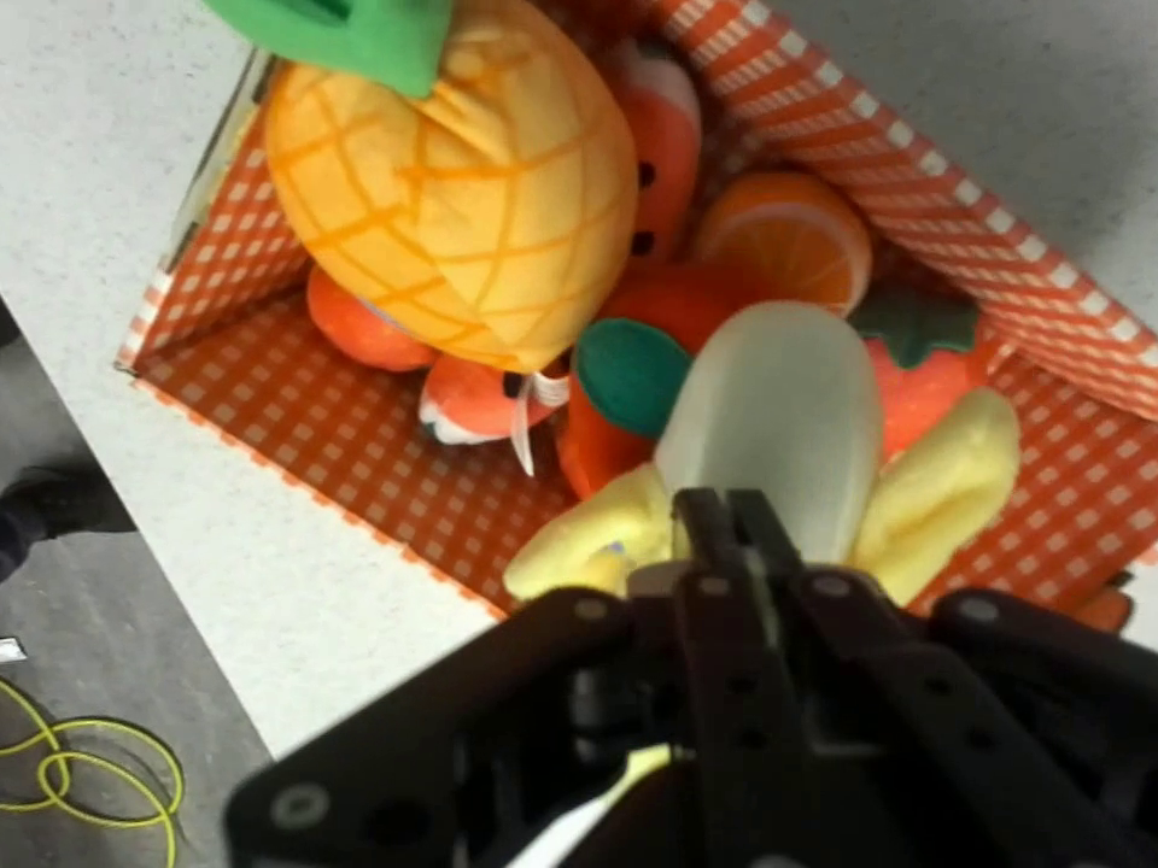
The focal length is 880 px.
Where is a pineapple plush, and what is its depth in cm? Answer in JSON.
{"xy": [454, 194], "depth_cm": 18.0}
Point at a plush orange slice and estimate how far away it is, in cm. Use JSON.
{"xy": [791, 235], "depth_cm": 24.6}
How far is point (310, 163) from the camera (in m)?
0.186
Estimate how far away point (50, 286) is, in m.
0.356
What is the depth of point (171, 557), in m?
0.413
